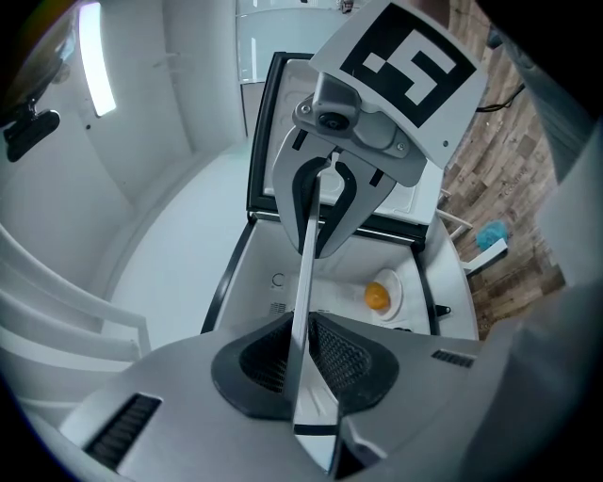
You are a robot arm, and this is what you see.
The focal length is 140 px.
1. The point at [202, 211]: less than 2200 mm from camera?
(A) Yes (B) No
A
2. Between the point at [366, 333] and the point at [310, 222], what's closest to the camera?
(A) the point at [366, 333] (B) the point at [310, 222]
A
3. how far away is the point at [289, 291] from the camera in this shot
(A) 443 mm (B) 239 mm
A
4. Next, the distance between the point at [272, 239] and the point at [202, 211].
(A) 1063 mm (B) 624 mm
A
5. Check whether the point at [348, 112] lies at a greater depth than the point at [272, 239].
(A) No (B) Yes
A
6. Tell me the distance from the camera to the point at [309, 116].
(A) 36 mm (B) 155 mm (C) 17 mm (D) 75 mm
D
